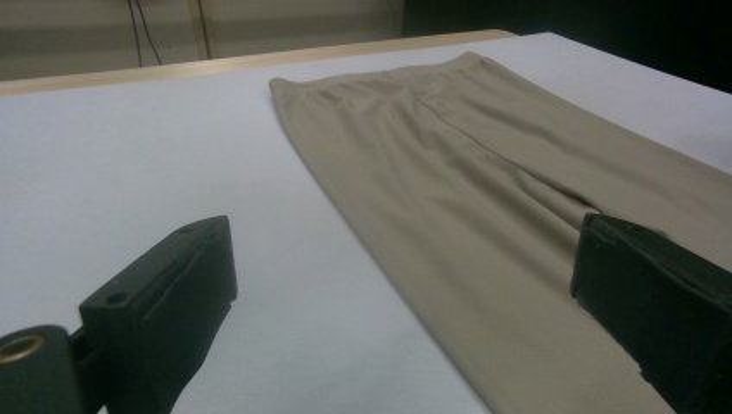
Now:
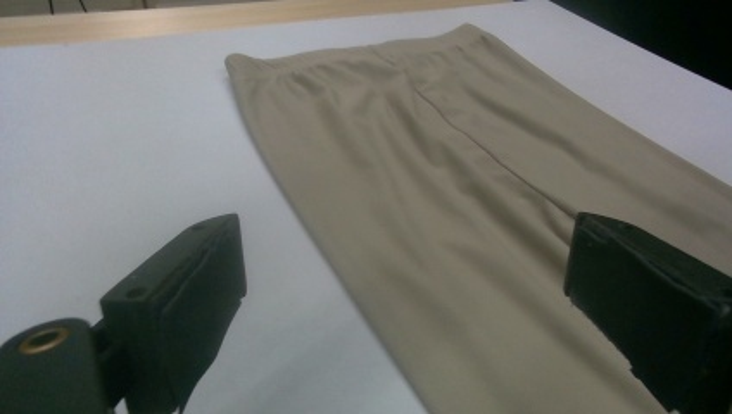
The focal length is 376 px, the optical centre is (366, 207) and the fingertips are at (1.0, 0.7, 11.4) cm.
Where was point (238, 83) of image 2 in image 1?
[277, 98]
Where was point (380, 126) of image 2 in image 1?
[385, 123]
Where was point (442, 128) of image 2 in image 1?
[437, 124]
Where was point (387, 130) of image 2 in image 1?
[391, 126]
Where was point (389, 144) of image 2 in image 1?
[390, 134]
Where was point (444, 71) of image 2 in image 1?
[444, 86]
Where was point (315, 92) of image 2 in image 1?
[335, 102]
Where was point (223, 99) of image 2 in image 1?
[266, 109]
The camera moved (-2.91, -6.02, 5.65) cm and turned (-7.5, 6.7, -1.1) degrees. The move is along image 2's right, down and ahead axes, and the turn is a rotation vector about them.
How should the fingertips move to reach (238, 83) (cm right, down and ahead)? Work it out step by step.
Same point in image 1: (277, 98)
Lens distortion: small
Corrected for the turn = (277, 98) rotated by (7.5, -6.7, 1.1) degrees = (226, 35)
Shift in y = 35 - 83 = -48 px
Pixels from centre = 35 - 207 = -172 px
Depth = (focal length * move down - pixels from centre * move ahead) / shift = (376 * (-6.02) - (-172) * 5.65) / (-48) = (-2263.52 - (-971.8)) / (-48) = -1291.72 / (-48) = 26.9 cm
Right of the camera = (x - centre x) * depth / focal length = (238 - 366) * 26.9 / 376 = -9.2 cm
Down from the camera = (y - centre y) * depth / focal length = (83 - 207) * 26.9 / 376 = -8.9 cm
From the fingertips = (right, down, depth) - fingertips = (-9.2, -8.9, 26.9) - (1.0, 0.7, 11.4) = (-10.2, -9.6, 15.5) cm
Would closing now pinch that exact spot? no
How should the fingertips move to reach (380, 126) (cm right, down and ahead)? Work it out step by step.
Same point in image 1: (385, 123)
Lens distortion: small
Corrected for the turn = (385, 123) rotated by (7.5, -6.7, 1.1) degrees = (343, 69)
Shift in y = 69 - 126 = -57 px
Pixels from centre = 69 - 207 = -138 px
Depth = (focal length * move down - pixels from centre * move ahead) / shift = (376 * (-6.02) - (-138) * 5.65) / (-57) = (-2263.52 - (-779.7)) / (-57) = -1483.82 / (-57) = 26.0 cm
Right of the camera = (x - centre x) * depth / focal length = (380 - 366) * 26.0 / 376 = 1.0 cm
Down from the camera = (y - centre y) * depth / focal length = (126 - 207) * 26.0 / 376 = -5.6 cm
From the fingertips = (right, down, depth) - fingertips = (1.0, -5.6, 26.0) - (1.0, 0.7, 11.4) = (0.0, -6.3, 14.6) cm
Would closing now pinch that exact spot? no
